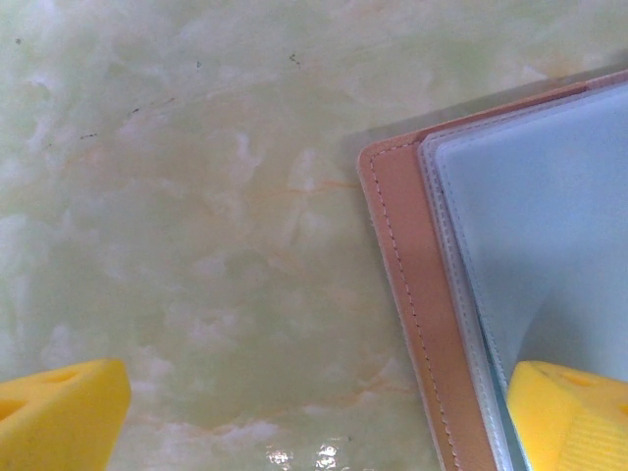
How far is it from the point at x=425, y=441 over to the point at x=86, y=290? (in mm)
107 millimetres
50 millimetres — is the point at x=274, y=174 closer than that to the camera?
no
Depth to the point at x=279, y=209, please. (in mm)
110 millimetres
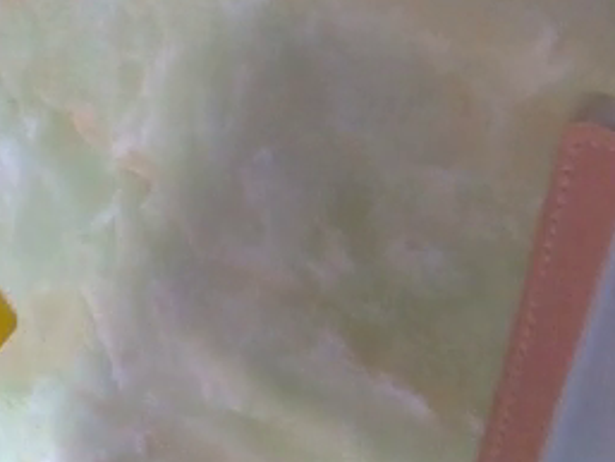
How far is it from the point at x=39, y=161 over to the point at x=247, y=1? (in mm)
105 millimetres
300 millimetres — is the point at x=247, y=1 closer than that to the camera?
yes
Depth to the point at x=39, y=161, please. (in mm)
295 millimetres
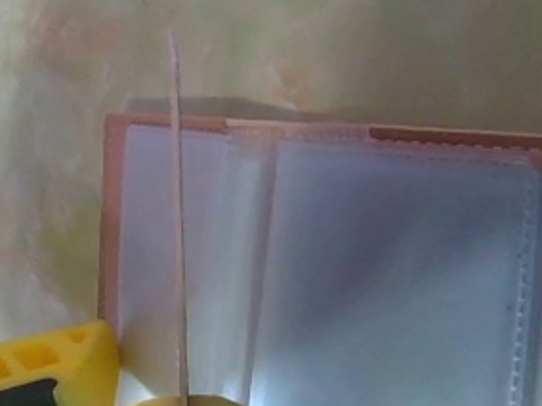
How far is it from the point at x=521, y=372 over to the point at x=396, y=298? (in mm)
25 millimetres
70 millimetres — is the point at x=521, y=372 closer than that to the camera?
no
Depth to the point at x=88, y=29, please. (in mm)
241 millimetres
